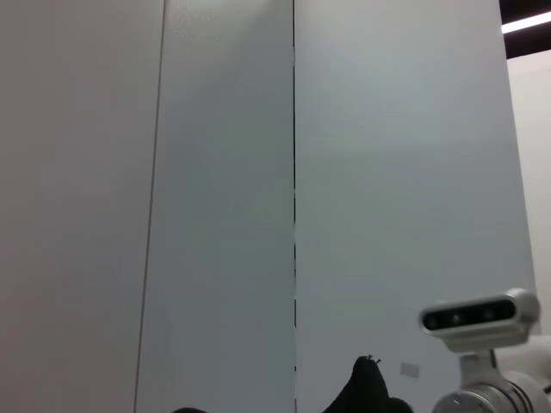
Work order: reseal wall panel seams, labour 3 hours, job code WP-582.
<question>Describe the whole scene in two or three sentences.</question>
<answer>Tall, plain grey-white panels fill most of the view, with vertical seams running between them. A pale device with a dark, rounded front sits at the lower right, and black shapes poke up along the bottom edge. A bright strip of light shows against a dark area in the upper right corner.</answer>
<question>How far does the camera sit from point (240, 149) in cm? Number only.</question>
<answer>87.6</answer>
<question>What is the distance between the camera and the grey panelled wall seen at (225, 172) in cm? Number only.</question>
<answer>82.0</answer>
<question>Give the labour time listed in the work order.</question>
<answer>3 hours</answer>
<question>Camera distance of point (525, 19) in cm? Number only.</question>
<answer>397.8</answer>
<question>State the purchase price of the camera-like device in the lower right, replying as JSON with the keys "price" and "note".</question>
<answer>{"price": null, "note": "The photo doesn't show what the device cost, so I can't tell."}</answer>
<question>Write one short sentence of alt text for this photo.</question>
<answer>A pale panelled wall rises behind robotic equipment and dark shapes at the bottom edge.</answer>
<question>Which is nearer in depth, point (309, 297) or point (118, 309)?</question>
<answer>point (118, 309)</answer>
